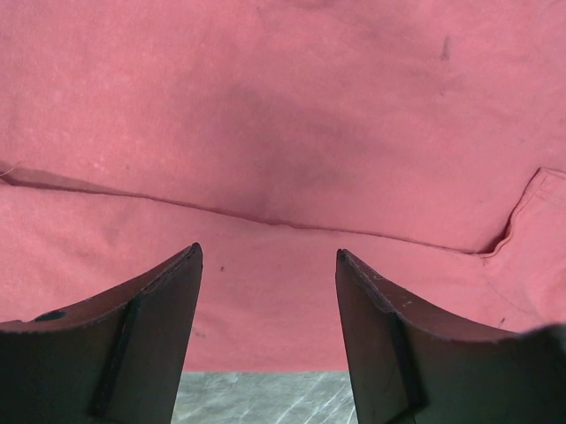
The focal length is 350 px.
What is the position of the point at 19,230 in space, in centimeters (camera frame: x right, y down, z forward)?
(-15.1, 1.0, 19.7)

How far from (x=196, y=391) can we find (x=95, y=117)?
218 millimetres

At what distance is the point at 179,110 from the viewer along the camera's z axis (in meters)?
0.20

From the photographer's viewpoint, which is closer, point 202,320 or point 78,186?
point 78,186

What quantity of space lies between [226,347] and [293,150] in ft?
0.52

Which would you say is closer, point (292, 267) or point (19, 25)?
point (19, 25)

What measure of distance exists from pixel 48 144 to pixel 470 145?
0.937ft

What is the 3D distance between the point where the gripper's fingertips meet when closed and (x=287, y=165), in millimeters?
95

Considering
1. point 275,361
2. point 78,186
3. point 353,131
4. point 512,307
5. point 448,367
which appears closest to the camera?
point 448,367

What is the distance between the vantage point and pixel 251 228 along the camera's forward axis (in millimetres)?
238

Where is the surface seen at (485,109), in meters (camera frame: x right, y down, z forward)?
(0.154, -0.079, 0.259)

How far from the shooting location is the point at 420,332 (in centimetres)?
6.2

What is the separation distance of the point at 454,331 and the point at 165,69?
18.8 cm

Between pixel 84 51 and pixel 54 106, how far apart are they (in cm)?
3.3

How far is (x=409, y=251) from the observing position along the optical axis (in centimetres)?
28.7

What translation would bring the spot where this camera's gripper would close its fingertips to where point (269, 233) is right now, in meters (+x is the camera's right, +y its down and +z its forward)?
(-0.003, -0.004, 0.094)

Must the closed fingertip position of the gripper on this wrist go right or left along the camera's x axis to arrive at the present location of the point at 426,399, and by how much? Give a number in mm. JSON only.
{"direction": "right", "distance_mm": 32}

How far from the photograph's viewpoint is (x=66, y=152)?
0.19 metres

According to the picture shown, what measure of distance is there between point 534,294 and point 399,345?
38.0 centimetres

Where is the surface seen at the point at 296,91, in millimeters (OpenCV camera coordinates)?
(9, -76, 214)

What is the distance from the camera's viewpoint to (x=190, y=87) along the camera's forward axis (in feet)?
0.64

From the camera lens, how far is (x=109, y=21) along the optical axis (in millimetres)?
174

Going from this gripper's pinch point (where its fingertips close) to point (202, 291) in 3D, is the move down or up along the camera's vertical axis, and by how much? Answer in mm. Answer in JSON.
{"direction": "down", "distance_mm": 37}

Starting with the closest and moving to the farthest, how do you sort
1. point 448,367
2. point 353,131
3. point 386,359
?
point 448,367 → point 386,359 → point 353,131

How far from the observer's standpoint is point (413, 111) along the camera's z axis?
0.24 metres

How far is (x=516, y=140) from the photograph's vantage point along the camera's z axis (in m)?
0.28

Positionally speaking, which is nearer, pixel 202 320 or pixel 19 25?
pixel 19 25
